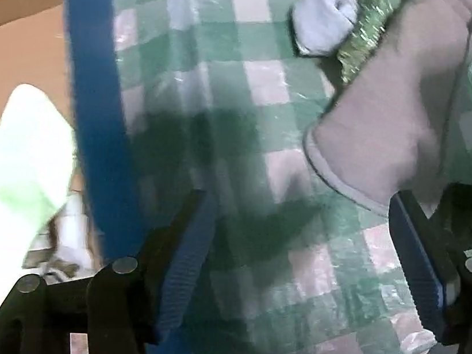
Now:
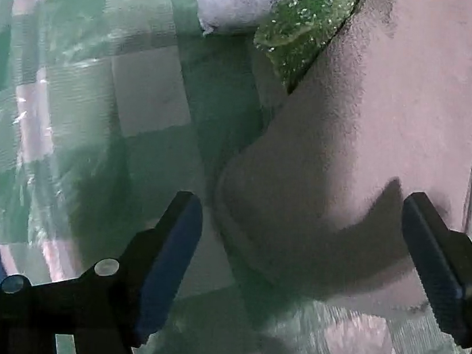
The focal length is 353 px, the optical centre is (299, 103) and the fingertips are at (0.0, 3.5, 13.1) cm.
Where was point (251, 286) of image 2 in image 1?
[325, 196]
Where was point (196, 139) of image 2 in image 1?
[293, 111]
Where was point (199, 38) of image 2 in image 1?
[293, 56]
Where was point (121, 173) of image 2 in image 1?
[253, 125]
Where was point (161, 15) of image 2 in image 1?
[270, 41]
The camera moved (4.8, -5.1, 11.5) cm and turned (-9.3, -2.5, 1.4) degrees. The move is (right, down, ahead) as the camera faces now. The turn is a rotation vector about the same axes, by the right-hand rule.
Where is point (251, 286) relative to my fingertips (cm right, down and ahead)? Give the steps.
In image 1: (325, 196)
Lens distortion: too large to triangulate
Depth by eye ≈ 13.2 cm
Right of the camera ≈ -2.0 cm
Down from the camera ≈ 7.6 cm
Offset = (right, down, depth) - fingertips = (-2.0, 7.6, 13.2) - (0.0, 3.5, 13.1) = (-2.0, 4.1, 0.1) cm
Would closing now pinch that exact spot? no
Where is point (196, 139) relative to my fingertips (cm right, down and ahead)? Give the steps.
In image 1: (293, 111)
Lens distortion: small
With the camera's turn undone = (293, 111) rotated by (9.3, 2.5, -1.4) degrees = (308, 53)
Parallax in x = 308 - 196 = 112 px
Pixels from centre = 308 - 299 = 9 px
Depth = (focal length * move right - pixels from centre * move ahead) / parallax = (353 * 4.8 - 9 * 11.5) / 112 = (1694.4 - 103.5) / 112 = 1590.9 / 112 = 14.2 cm
Right of the camera ≈ -4.3 cm
Down from the camera ≈ 1.5 cm
Offset = (right, down, depth) - fingertips = (-4.3, 1.5, 14.2) - (0.0, 3.5, 13.1) = (-4.3, -2.0, 1.1) cm
Would closing now pinch that exact spot? no
